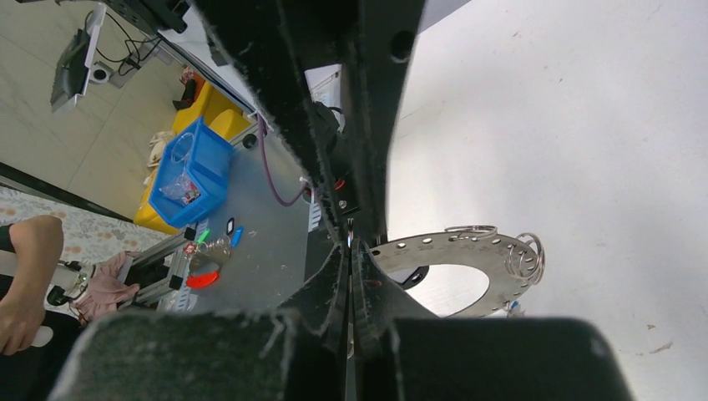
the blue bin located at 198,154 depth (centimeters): 84.2
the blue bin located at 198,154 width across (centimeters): 24.2
